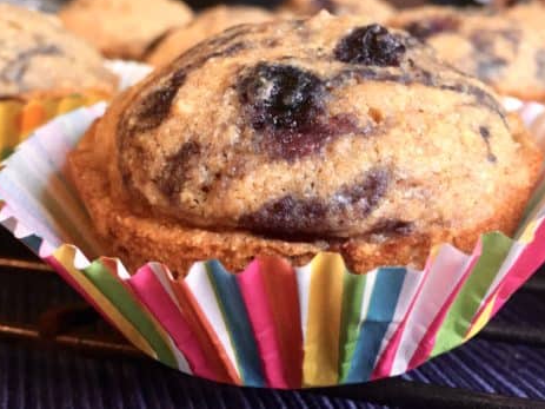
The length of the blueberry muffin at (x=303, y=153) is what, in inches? Lengthwise, the blueberry muffin at (x=303, y=153) comes in at around 2.6 in.
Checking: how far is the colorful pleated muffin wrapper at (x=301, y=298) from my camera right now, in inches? Seen from the camera, the colorful pleated muffin wrapper at (x=301, y=298) lies at a depth of 5.8 in.
